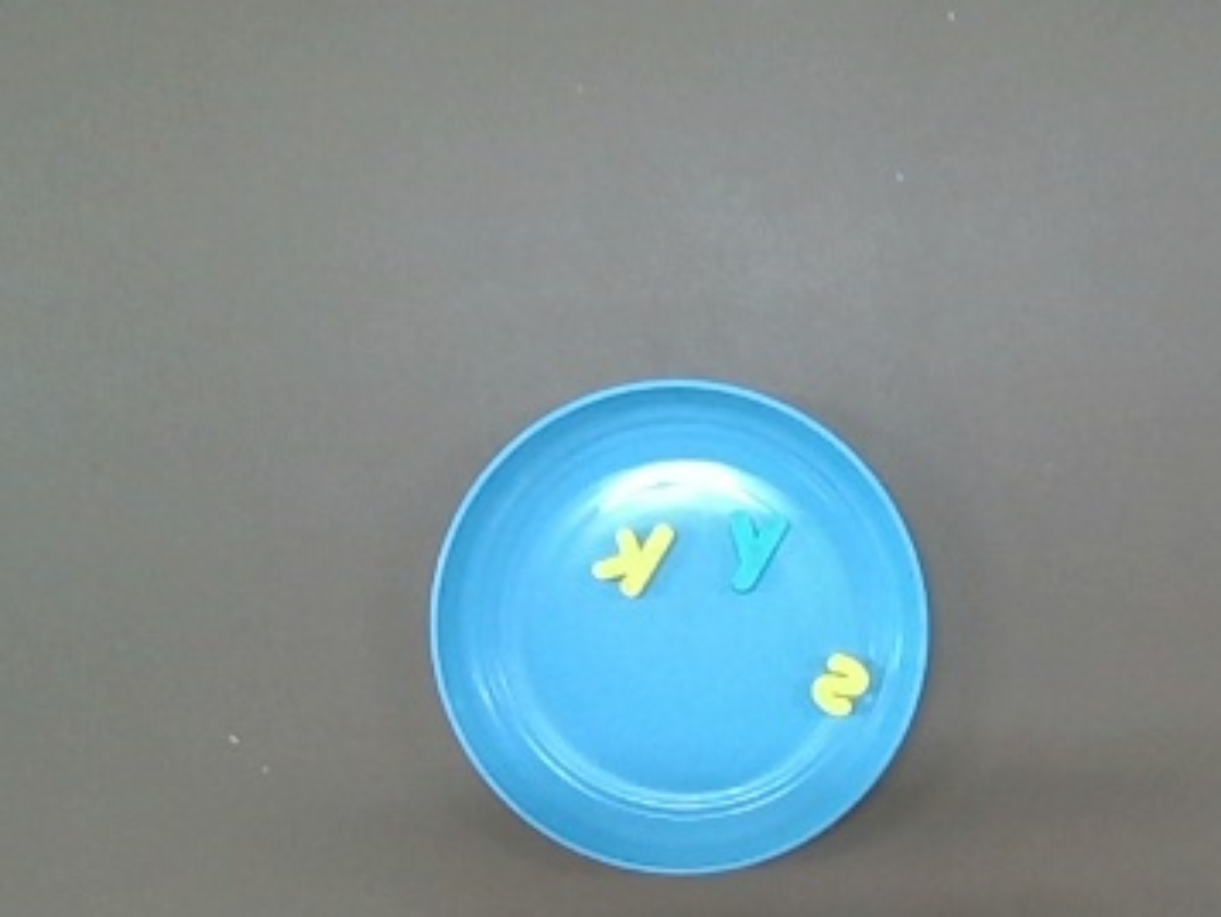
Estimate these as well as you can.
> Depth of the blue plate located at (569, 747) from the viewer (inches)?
21.5 in.
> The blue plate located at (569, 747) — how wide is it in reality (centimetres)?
19.9 cm.
